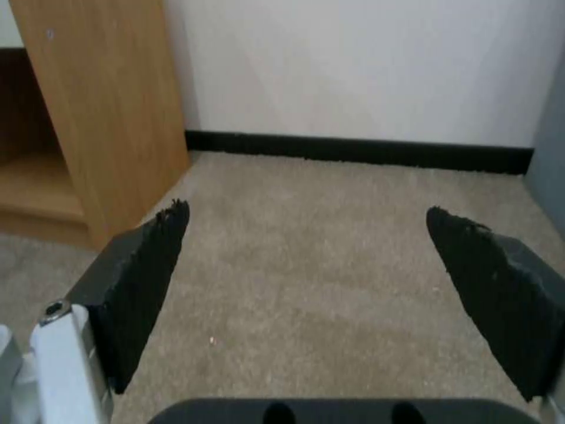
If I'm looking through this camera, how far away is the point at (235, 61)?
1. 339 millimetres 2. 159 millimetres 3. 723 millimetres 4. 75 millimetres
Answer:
3
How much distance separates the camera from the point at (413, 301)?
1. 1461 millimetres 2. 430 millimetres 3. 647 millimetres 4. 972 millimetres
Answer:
2
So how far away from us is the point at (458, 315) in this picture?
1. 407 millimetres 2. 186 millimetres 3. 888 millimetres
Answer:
1
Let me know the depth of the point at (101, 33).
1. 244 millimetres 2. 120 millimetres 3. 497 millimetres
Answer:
3
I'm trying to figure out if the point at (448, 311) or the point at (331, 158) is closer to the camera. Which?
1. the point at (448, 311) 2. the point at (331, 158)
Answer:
1
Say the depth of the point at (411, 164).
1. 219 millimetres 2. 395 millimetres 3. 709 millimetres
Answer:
3
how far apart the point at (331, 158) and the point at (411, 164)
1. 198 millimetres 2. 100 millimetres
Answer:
1
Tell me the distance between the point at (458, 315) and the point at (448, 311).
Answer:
13 millimetres
